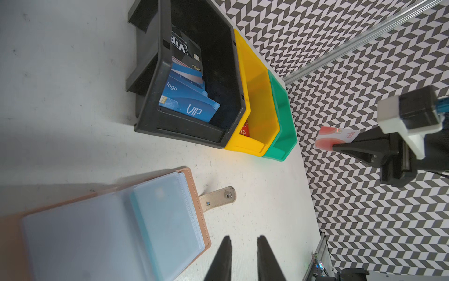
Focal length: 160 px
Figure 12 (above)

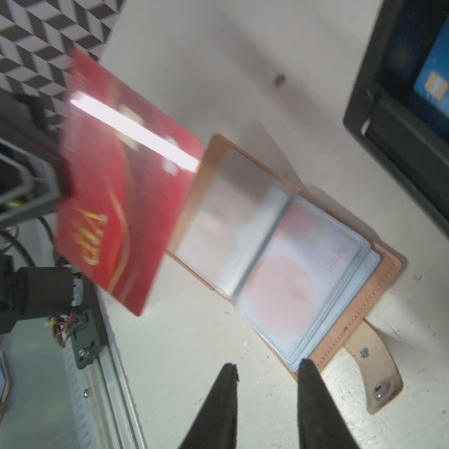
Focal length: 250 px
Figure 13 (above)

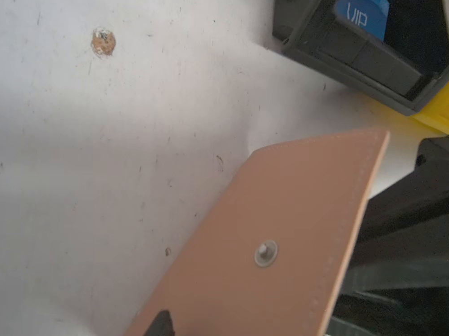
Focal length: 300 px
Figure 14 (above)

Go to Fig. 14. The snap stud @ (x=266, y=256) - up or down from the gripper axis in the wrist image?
Up.

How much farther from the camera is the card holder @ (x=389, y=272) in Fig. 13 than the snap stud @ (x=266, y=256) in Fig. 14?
2.0 inches.

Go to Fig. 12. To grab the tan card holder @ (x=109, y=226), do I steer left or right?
Left.

